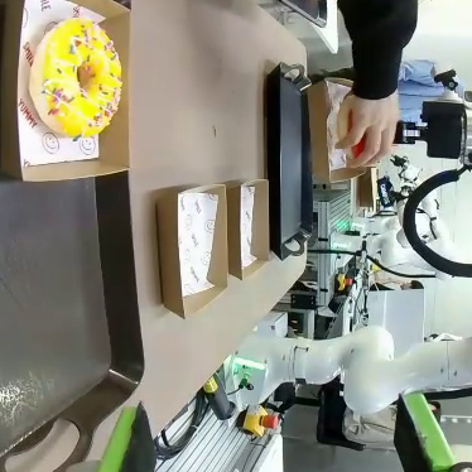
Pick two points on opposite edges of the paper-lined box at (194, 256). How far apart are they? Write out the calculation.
True size ≈ 15.1 cm
Endpoints: (191, 188), (198, 309)
Size in pixels = √((198 - 191)² + (309 - 188)²) = 121 px
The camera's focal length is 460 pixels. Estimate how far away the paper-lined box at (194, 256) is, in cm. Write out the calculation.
Distance = focal length · true size / size in pixels = 460 · 15.1 / 121 = 57.4 cm
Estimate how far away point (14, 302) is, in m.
0.294
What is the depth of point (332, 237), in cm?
276.8
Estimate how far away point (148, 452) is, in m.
0.119
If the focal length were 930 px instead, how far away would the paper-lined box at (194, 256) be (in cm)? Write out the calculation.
Distance = focal length · true size / size in pixels = 930 · 15.1 / 121 = 116.1 cm
